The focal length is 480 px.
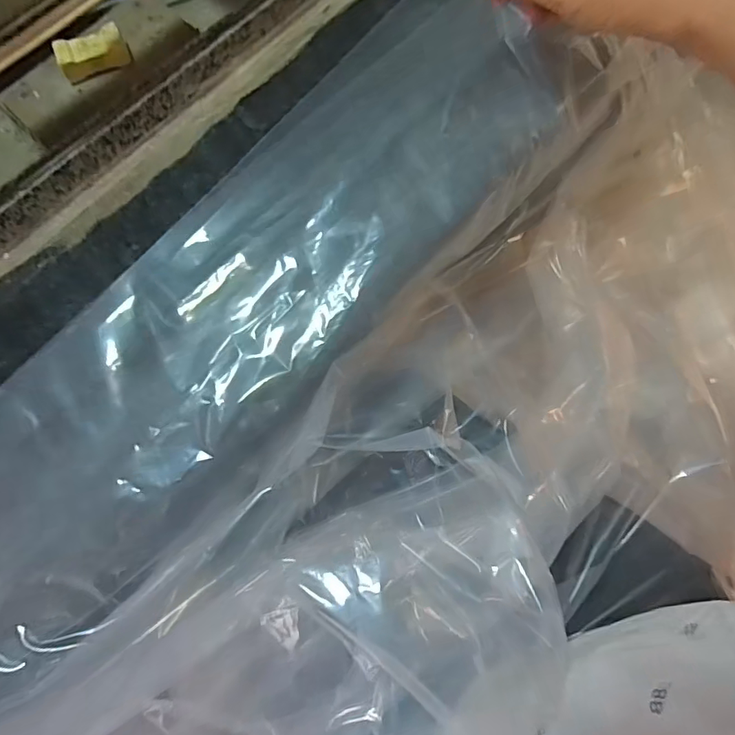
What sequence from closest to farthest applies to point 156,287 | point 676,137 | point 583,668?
point 583,668, point 156,287, point 676,137

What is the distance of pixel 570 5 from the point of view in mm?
296

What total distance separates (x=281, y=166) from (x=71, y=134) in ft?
0.49

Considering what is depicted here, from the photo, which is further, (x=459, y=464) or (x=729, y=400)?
(x=729, y=400)

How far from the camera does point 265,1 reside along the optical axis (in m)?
0.37

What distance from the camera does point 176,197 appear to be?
35.7 cm

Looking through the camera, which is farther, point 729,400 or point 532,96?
point 729,400

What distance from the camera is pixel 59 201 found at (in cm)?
35.5

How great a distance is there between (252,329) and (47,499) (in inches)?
6.45

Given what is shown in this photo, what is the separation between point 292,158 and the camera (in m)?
0.36

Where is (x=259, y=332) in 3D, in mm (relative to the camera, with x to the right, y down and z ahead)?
(-73, -24, 324)

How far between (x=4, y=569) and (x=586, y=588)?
1.273 feet

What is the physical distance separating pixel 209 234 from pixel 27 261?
5.25 inches

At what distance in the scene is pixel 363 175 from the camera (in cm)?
34.9

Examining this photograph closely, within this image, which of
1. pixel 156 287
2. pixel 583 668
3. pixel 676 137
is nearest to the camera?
pixel 583 668

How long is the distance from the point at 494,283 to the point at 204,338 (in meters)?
0.28

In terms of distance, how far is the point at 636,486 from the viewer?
0.50 meters

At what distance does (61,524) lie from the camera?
0.972ft

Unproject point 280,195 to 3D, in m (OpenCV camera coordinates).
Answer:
(-0.064, -0.128, 0.356)

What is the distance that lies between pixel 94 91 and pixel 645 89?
0.69m

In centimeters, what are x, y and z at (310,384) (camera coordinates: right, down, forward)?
(-3.8, 1.1, 32.3)

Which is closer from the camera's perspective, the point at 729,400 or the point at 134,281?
the point at 134,281

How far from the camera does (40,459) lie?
0.30 meters
